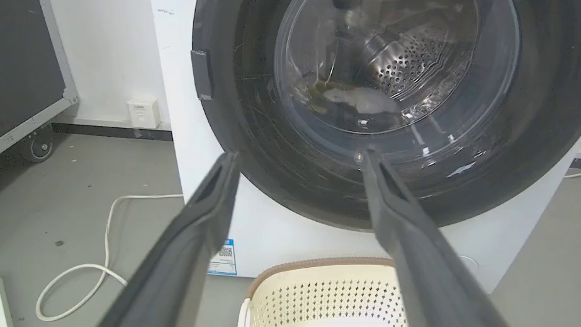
<question>Say the depth of the spot at 291,42. Use centimeters. Say it as you would aloud.</question>
<answer>Forty-one centimetres.</answer>
<question>what is distance of the spot at 399,12 to the camera
Use centimeters. Say it as you would aloud.</question>
<answer>Thirty-nine centimetres.</answer>
<question>Range to the door seen at 408,48? Use centimeters. Say it as you would aloud.</question>
<answer>Forty-two centimetres.</answer>
<question>So how far away from us is the pale cloth seen at 357,101 in this picture? Use centimeters. Say it as you would aloud.</question>
<answer>Forty-seven centimetres.</answer>
